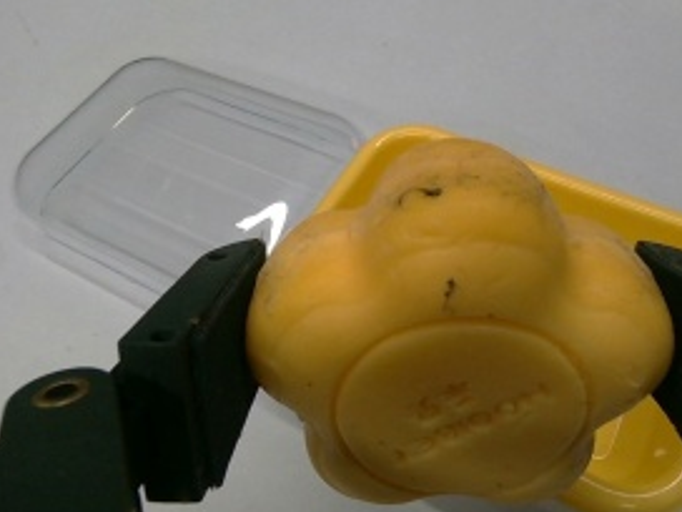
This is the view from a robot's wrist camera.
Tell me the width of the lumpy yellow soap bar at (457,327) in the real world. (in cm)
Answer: about 5.5 centimetres
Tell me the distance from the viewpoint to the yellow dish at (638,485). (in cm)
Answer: about 13.2 centimetres
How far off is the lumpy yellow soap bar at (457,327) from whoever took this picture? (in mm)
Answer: about 67 millimetres
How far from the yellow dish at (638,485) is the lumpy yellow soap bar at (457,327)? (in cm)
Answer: about 9.5 centimetres
